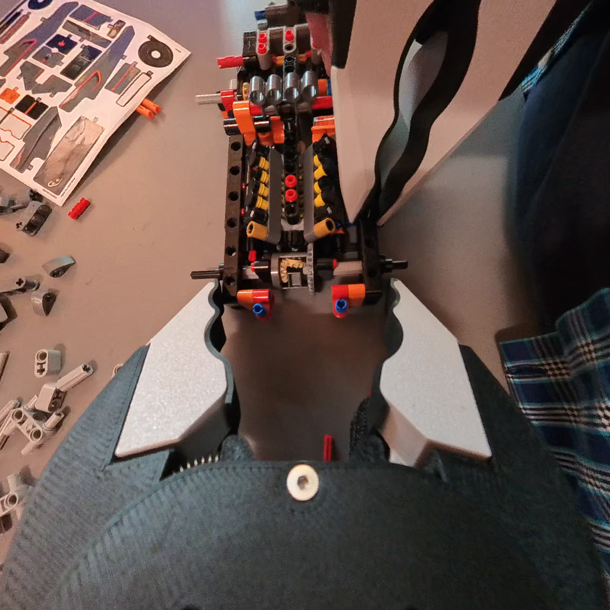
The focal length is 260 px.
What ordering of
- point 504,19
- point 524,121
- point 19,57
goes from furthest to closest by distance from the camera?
point 19,57 → point 524,121 → point 504,19

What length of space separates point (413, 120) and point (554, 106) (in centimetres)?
9.0

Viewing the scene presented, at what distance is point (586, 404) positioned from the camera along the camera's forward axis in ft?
0.309

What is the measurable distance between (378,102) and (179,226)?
0.133 m

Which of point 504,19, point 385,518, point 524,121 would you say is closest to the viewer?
point 385,518

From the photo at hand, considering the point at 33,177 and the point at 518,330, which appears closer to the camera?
the point at 518,330

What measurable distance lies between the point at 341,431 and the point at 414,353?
74 millimetres

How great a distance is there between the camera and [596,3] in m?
0.122

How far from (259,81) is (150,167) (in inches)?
3.72

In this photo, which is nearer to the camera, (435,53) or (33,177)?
(435,53)

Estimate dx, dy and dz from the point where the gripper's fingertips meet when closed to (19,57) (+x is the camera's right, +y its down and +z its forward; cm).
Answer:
(-22.0, -17.5, 4.6)

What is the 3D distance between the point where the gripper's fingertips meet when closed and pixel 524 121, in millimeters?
170

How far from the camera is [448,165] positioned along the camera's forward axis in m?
0.165

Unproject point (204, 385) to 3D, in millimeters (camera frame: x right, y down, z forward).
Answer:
(-29, 23, 73)

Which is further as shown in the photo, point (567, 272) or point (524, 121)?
point (524, 121)

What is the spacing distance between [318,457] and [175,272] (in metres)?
0.136

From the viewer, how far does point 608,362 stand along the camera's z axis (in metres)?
0.084

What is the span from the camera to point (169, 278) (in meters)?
0.159

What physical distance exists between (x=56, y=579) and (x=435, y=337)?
10.5 cm

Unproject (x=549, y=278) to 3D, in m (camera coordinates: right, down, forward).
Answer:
(0.114, -0.012, 0.119)

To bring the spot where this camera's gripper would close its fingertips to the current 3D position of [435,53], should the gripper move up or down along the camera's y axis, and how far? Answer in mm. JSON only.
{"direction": "up", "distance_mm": 91}

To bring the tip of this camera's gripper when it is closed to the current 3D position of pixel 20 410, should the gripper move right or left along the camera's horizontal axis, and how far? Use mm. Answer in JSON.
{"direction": "left", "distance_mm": 154}

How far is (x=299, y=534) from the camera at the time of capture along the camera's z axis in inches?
1.68

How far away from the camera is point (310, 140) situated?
5.75 inches

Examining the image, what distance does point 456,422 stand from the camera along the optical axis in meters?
0.063

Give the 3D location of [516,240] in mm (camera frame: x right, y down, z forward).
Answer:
(125, -38, 151)

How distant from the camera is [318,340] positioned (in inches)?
5.75
